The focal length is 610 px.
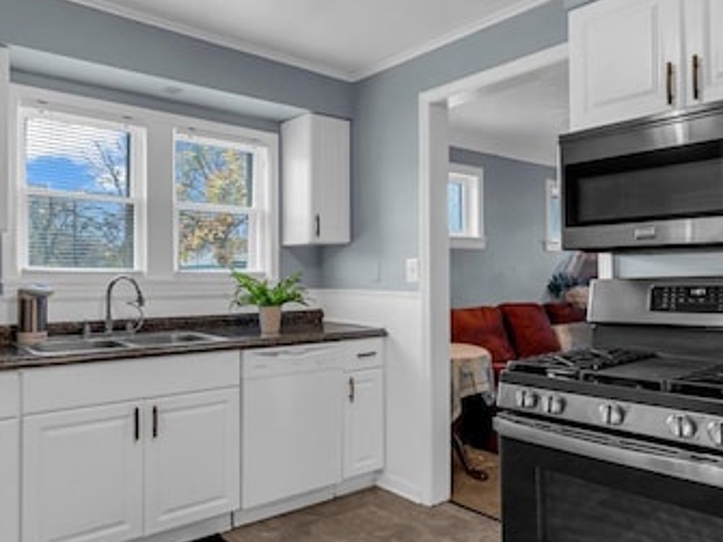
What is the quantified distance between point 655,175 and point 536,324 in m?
3.56

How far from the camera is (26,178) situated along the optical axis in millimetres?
3046

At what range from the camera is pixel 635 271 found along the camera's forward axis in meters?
2.29

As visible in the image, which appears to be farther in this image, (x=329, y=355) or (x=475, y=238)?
(x=475, y=238)

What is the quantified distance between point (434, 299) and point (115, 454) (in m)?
1.76

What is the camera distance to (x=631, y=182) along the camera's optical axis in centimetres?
205

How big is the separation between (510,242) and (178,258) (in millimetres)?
3598

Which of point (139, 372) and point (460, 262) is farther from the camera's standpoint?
point (460, 262)

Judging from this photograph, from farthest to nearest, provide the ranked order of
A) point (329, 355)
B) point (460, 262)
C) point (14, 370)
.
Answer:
1. point (460, 262)
2. point (329, 355)
3. point (14, 370)

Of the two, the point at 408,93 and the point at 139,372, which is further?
the point at 408,93

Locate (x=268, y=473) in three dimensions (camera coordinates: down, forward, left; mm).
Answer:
(1009, 3014, 465)

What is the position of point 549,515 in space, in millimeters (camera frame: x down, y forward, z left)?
(737, 1857, -564)

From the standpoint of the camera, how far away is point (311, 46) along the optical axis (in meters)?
3.42

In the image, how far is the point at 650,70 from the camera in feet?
6.76

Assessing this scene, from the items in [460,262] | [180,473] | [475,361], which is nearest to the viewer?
[180,473]

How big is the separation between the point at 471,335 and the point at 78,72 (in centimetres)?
333

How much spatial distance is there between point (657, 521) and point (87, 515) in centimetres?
208

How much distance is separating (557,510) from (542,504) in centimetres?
5

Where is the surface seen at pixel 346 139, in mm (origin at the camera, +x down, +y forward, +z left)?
(-839, 3886, 102)

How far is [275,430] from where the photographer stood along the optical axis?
3.04 m

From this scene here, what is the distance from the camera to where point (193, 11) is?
9.78 feet

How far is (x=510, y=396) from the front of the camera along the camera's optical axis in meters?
1.95

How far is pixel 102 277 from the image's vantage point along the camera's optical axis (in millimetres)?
3221
